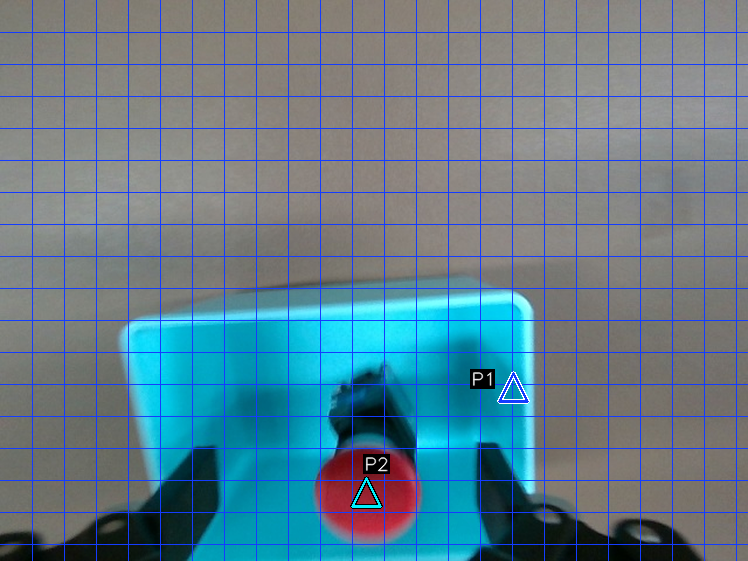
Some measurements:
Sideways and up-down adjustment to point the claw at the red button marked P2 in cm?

0.6 centimeters right; 1.1 centimeters down

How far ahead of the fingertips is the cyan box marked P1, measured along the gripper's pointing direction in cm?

1.3 centimeters

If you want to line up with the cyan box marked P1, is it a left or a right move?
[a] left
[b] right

[b]

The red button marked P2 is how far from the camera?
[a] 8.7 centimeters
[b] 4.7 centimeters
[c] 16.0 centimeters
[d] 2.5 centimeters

[c]

